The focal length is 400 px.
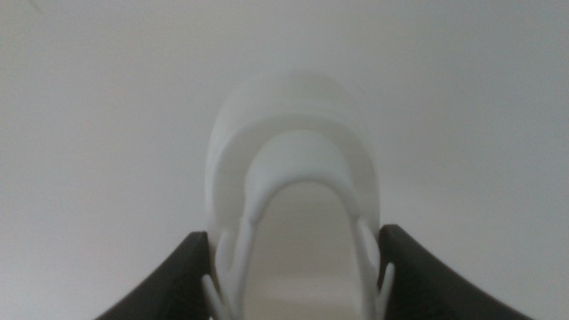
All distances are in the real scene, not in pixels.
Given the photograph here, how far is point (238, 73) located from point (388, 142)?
0.265ft

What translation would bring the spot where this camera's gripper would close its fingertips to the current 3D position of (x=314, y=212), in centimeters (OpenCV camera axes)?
(0.6, -1.3, 2.0)

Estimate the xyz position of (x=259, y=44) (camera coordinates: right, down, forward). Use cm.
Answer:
(-1.1, -5.3, 18.6)

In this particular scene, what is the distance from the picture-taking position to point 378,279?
0.392 feet

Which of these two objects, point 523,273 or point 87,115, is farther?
point 523,273

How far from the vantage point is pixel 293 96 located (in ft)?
0.58

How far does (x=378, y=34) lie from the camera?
7.44 inches

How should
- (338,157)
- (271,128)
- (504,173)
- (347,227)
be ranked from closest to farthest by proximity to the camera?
(347,227) → (271,128) → (338,157) → (504,173)

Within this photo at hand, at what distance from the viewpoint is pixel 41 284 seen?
0.21m

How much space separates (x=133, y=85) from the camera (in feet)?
0.61

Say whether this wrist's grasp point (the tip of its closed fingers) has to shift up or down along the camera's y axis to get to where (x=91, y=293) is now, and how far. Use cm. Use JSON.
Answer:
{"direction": "down", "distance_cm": 3.8}

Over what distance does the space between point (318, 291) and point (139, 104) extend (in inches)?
4.96

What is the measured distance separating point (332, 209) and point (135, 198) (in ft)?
0.40

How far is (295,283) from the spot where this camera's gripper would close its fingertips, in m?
0.01

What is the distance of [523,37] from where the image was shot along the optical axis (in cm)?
19.4

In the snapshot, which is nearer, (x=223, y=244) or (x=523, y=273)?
(x=223, y=244)

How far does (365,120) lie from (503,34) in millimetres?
76

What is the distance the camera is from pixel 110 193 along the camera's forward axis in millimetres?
198

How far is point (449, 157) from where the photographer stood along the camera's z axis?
20.6cm

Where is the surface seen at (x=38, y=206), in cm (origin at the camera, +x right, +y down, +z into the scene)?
(-11.9, 2.3, 19.7)

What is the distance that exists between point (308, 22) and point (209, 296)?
12.9 centimetres

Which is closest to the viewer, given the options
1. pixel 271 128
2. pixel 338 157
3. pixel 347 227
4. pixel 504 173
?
pixel 347 227

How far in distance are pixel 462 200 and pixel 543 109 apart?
2.36 inches

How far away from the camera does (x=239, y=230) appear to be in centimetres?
12.2

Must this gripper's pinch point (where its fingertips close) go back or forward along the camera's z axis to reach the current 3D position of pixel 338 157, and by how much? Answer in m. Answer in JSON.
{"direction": "forward", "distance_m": 0.062}

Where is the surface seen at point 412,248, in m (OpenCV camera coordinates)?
(0.032, 0.022, 0.102)
